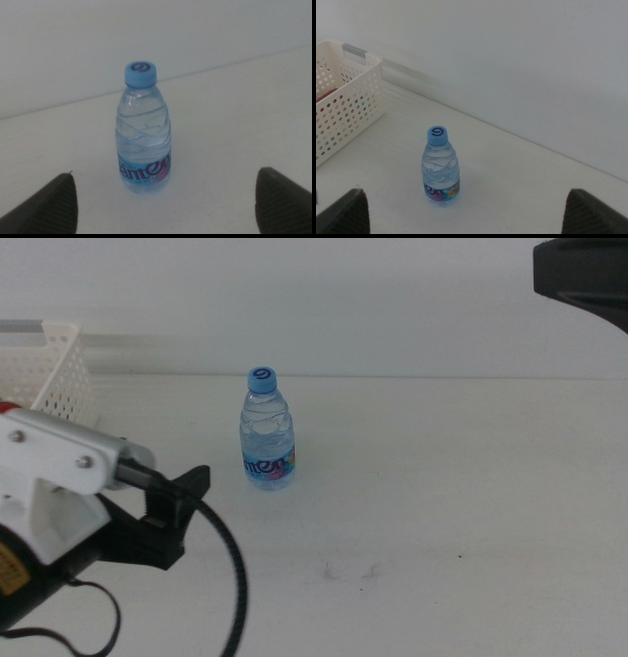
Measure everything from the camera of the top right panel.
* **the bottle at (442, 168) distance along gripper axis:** 35.2cm.
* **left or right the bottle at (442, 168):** Left.
